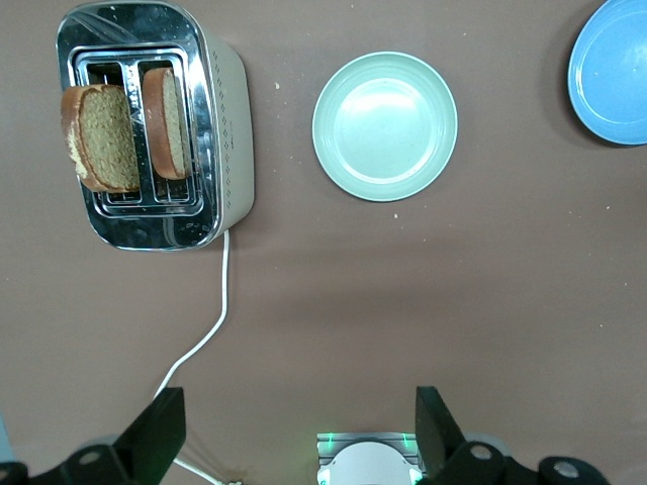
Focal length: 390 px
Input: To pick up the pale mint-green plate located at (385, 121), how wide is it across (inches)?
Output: 7.8
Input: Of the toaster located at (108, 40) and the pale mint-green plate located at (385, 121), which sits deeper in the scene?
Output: pale mint-green plate
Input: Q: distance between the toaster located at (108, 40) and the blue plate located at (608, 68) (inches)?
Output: 23.7
